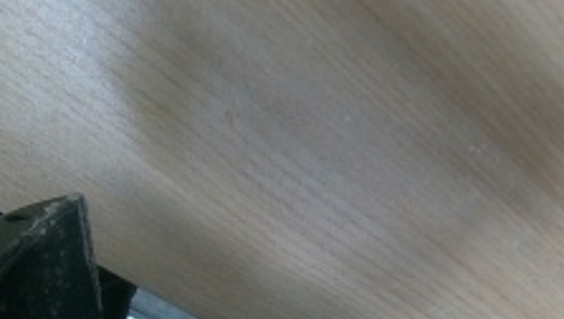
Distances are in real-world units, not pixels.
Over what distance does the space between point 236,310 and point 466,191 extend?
0.200ft

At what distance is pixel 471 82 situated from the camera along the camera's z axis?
0.10 m

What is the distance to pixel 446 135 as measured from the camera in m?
0.10

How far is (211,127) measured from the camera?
0.342 ft

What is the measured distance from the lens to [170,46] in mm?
97

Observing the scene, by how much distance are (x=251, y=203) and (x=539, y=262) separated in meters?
0.07

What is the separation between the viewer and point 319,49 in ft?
0.31

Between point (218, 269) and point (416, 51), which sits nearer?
point (416, 51)

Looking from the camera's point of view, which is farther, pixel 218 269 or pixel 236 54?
pixel 218 269

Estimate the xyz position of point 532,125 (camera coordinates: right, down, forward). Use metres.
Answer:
(0.047, -0.006, 0.099)

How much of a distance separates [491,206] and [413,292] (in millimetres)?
29

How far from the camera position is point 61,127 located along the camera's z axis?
0.351ft

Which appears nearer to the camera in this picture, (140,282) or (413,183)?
(413,183)

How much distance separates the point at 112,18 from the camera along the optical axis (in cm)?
9.5

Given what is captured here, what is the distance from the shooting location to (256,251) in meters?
0.12

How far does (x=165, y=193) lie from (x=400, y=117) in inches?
1.94

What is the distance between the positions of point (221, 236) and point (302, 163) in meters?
0.03

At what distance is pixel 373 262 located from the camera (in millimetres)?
120

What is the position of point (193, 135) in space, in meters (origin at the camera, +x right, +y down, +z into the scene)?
(-0.016, -0.004, 0.106)

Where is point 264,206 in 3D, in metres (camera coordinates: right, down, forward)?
(-0.003, 0.010, 0.113)

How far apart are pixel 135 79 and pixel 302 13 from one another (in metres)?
0.03
